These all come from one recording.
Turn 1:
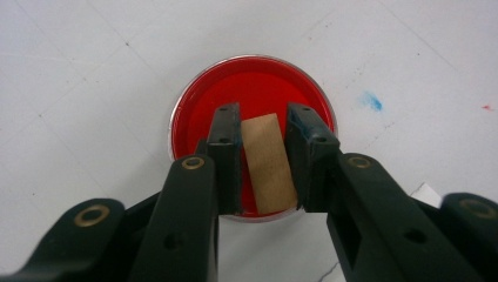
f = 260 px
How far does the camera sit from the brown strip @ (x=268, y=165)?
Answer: around 10.2 centimeters
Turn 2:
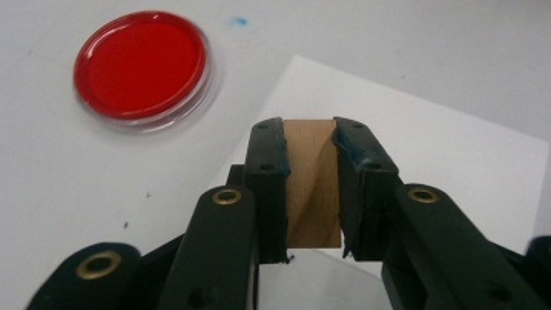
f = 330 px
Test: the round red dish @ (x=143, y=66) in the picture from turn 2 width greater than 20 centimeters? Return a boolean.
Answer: false
